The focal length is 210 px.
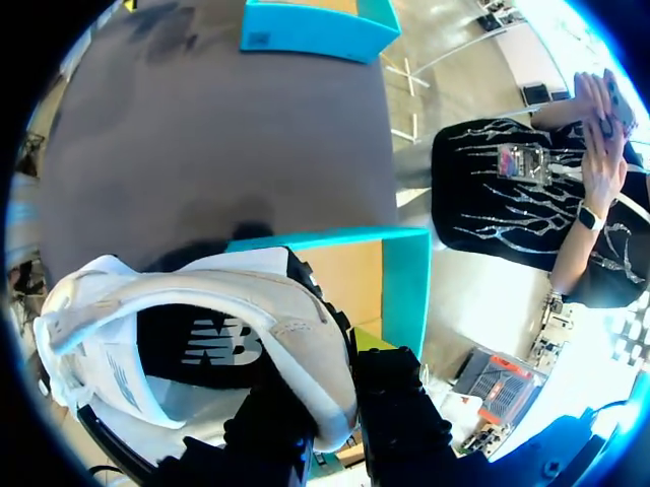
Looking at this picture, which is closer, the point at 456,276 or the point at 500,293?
the point at 456,276

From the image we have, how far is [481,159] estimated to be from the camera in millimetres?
372

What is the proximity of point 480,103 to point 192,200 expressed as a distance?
296.3 centimetres

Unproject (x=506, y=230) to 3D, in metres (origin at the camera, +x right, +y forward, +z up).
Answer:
(0.374, 0.371, 0.042)

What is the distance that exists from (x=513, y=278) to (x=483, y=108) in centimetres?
249.2

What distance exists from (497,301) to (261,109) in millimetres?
3269

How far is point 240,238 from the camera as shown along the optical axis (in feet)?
1.118

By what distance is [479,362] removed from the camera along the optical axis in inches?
83.75

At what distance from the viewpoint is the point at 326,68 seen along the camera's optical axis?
33.8cm

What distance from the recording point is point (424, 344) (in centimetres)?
180.1

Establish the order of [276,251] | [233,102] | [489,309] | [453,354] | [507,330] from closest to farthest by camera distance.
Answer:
[276,251] < [233,102] < [453,354] < [489,309] < [507,330]

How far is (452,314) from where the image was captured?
1909 millimetres

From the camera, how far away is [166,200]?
0.272 m

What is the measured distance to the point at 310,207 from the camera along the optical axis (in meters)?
0.381

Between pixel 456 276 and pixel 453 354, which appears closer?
pixel 456 276

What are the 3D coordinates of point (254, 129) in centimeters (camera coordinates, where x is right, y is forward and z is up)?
(-15.0, 31.5, 21.4)

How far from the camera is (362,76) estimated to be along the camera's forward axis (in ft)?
1.218

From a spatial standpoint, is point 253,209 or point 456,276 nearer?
point 253,209

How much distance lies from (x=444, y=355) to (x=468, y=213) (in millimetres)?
2237

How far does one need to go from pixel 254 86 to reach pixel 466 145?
1.592 ft

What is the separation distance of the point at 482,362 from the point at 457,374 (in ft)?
1.414

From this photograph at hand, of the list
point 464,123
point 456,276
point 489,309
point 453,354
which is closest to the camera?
point 464,123

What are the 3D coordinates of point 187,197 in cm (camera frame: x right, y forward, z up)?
(-25.8, 28.9, 8.9)
